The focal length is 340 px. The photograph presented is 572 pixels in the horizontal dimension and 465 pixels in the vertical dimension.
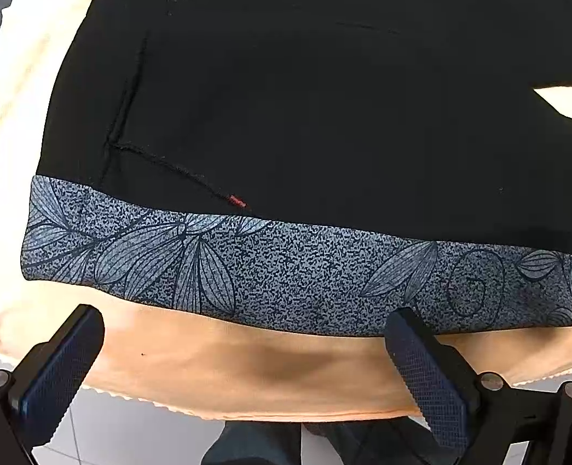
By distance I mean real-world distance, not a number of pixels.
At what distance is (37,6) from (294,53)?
22.9 centimetres

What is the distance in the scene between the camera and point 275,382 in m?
0.18

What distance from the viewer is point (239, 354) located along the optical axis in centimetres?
18.1

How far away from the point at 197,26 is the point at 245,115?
7.5cm

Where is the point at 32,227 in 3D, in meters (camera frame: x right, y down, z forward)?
(-0.155, 0.000, 0.165)

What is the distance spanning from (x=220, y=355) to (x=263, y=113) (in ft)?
0.46

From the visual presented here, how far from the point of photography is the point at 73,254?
16.8 cm

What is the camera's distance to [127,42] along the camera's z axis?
17.6 cm

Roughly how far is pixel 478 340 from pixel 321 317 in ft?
0.36

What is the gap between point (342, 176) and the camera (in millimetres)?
186

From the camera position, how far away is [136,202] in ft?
0.58

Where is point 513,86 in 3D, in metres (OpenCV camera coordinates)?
(0.189, -0.110, 0.207)

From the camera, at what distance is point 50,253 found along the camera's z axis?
0.17m

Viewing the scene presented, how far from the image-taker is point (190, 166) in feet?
0.59

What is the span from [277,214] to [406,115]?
10.4cm

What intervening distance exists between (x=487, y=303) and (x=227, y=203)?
0.18 metres

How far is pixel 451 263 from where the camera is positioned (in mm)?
188

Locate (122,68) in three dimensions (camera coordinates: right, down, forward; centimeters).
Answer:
(-10.0, -10.3, 17.4)
